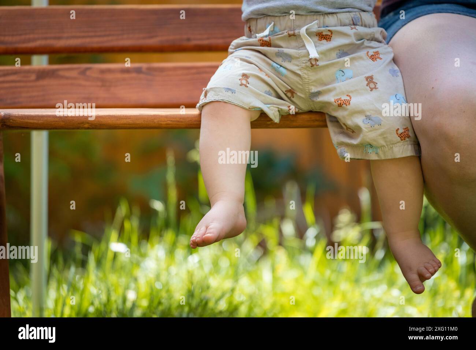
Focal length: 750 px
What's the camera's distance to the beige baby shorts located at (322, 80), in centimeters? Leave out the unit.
98.0
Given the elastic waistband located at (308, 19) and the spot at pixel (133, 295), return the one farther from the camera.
spot at pixel (133, 295)
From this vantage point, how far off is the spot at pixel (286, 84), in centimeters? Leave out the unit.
99.3
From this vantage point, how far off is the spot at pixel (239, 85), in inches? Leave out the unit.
37.5
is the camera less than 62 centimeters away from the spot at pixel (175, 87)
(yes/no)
No.
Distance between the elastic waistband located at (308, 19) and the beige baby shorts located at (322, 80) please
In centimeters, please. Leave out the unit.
8.7
